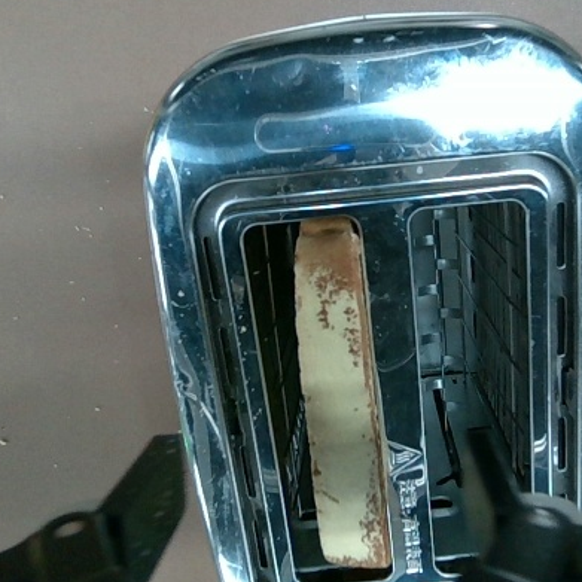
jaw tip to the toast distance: 0.018m.
